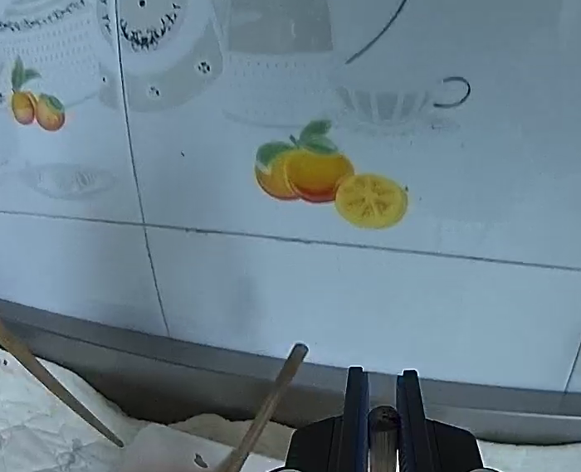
Where along the depth axis is the surface at (38,256), counting from the camera?
[A] 45.0 centimetres
[B] 85.6 centimetres
[C] 12.5 centimetres
[D] 23.7 centimetres
[A]
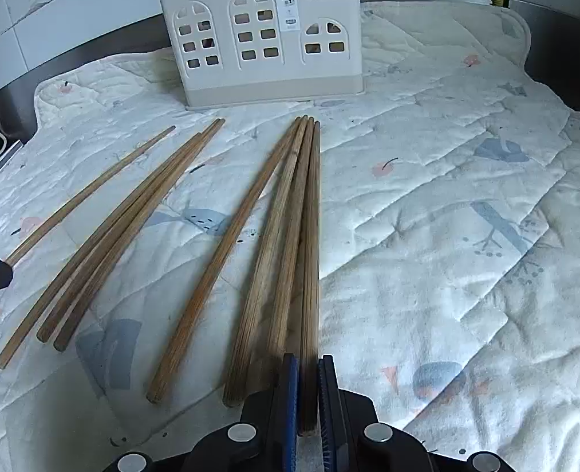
Where along the depth axis is the surface at (577,453), counting from the camera?
[A] 7.7 centimetres
[B] 32.3 centimetres
[C] 15.8 centimetres
[A]
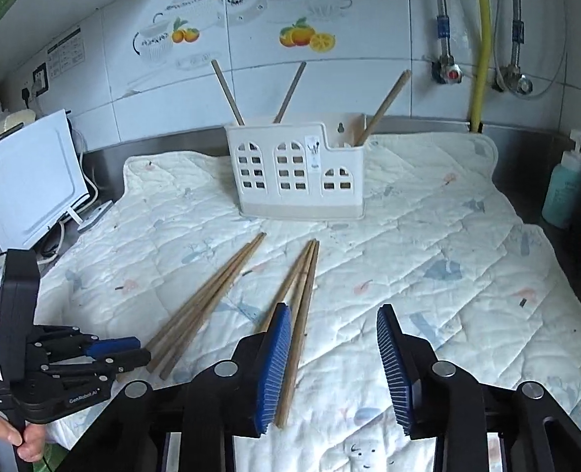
Where along the depth axis is the surface at (424,364), counting from the camera?
[A] 7.7 centimetres
[B] 14.1 centimetres
[A]
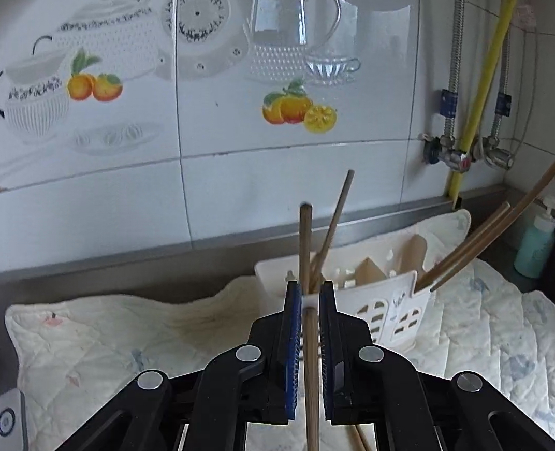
Where along the depth axis is the surface at (232,161), counting from the camera?
[A] 37.7 centimetres
[B] 10.3 centimetres
[C] 19.7 centimetres
[A]
